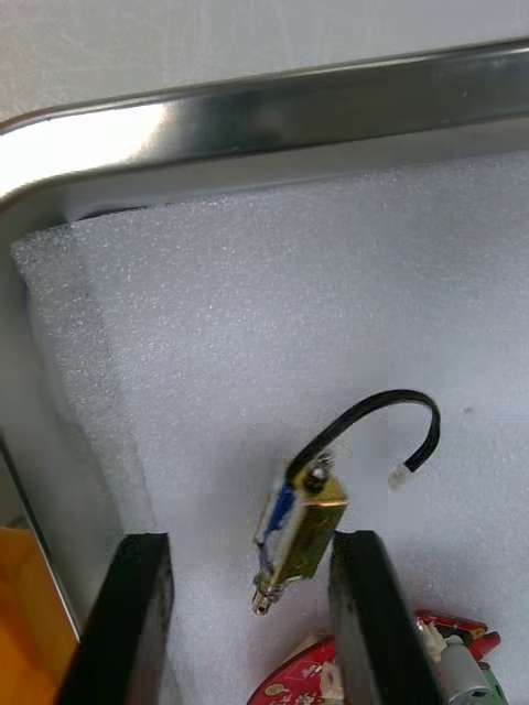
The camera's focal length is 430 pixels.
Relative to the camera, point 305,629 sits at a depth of 6 inches.
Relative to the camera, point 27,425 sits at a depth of 4 inches.
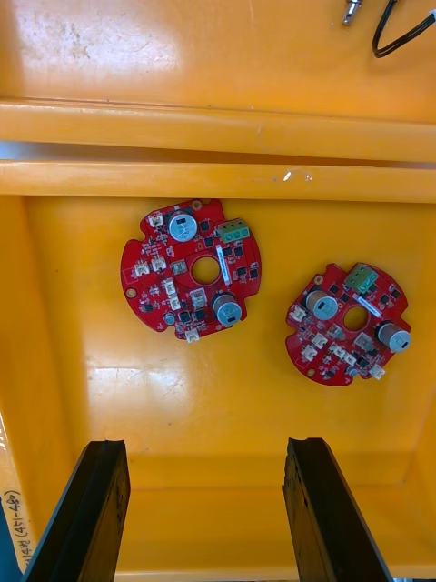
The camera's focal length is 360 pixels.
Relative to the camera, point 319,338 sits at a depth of 10 inches.
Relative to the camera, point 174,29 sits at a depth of 7 inches.
